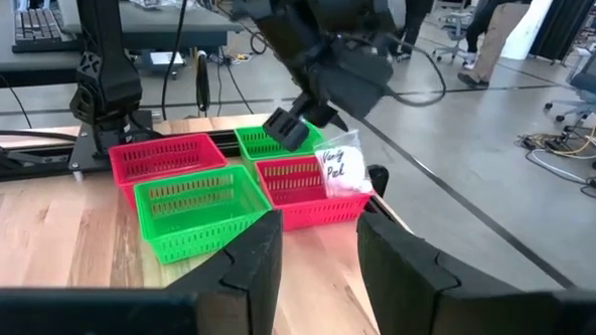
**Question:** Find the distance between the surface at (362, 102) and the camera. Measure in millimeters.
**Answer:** 321

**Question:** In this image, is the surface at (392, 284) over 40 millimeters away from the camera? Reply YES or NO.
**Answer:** YES

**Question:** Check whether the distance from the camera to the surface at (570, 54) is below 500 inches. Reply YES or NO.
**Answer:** YES

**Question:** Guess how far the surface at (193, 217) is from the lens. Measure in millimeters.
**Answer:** 459

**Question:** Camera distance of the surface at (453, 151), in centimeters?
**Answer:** 279.3

